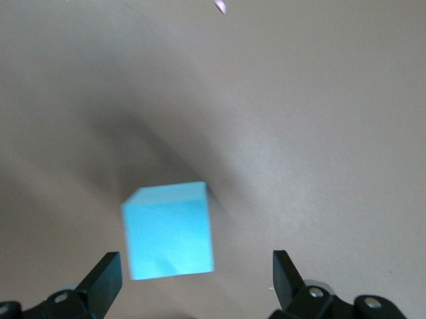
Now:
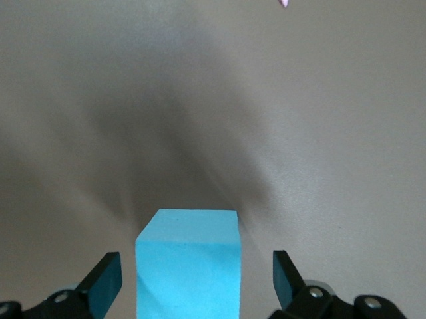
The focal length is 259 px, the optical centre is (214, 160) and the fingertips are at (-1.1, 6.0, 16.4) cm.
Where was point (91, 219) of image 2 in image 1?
[85, 207]
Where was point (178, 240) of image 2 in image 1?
[157, 202]
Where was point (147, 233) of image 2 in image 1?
[132, 202]
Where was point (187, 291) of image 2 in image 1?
[168, 241]
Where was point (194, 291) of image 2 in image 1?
[173, 241]
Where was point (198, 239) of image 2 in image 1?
[172, 200]
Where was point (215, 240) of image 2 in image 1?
[187, 198]
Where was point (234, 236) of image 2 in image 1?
[201, 195]
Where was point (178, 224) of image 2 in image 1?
[157, 195]
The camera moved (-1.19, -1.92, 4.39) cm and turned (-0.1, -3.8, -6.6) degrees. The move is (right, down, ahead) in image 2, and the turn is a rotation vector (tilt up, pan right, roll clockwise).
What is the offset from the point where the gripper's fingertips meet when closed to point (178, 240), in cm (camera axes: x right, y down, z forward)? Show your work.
Match in image 1: (157, 202)
Lens distortion: small
With the camera's turn undone = (157, 202) rotated by (0.1, 3.8, 6.6) degrees = (170, 195)
Shift in y = 195 − 240 = -45 px
Pixels from centre = 195 − 160 = 35 px
Depth = (focal length × move down − pixels from centre × move ahead) ÷ shift = (259 × (-1.92) − 35 × 4.39) ÷ (-45) = (-497.28 − 153.65) ÷ (-45) = -650.93 ÷ (-45) = 14.5 cm
Right of the camera = (x − centre x) × depth ÷ focal length = (178 − 214) × 14.5 ÷ 259 = -2.0 cm
Down from the camera = (y − centre y) × depth ÷ focal length = (240 − 160) × 14.5 ÷ 259 = 4.5 cm
From the fingertips = (right, down, depth) − fingertips = (-2.0, 4.5, 14.5) − (-1.1, 6.0, 16.4) = (-0.9, -1.5, -1.9) cm
Would closing now pinch that exact spot? maybe
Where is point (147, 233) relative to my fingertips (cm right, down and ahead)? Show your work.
Match in image 1: (132, 202)
Lens distortion: small
With the camera's turn undone = (132, 202) rotated by (0.1, 3.8, 6.6) degrees = (146, 192)
Shift in y = 192 − 233 = -41 px
Pixels from centre = 192 − 160 = 32 px
Depth = (focal length × move down − pixels from centre × move ahead) ÷ shift = (259 × (-1.92) − 32 × 4.39) ÷ (-41) = (-497.28 − 140.48) ÷ (-41) = -637.76 ÷ (-41) = 15.6 cm
Right of the camera = (x − centre x) × depth ÷ focal length = (147 − 214) × 15.6 ÷ 259 = -4.0 cm
Down from the camera = (y − centre y) × depth ÷ focal length = (233 − 160) × 15.6 ÷ 259 = 4.4 cm
From the fingertips = (right, down, depth) − fingertips = (-4.0, 4.4, 15.6) − (-1.1, 6.0, 16.4) = (-2.9, -1.6, -0.8) cm
Would closing now pinch that exact spot? maybe
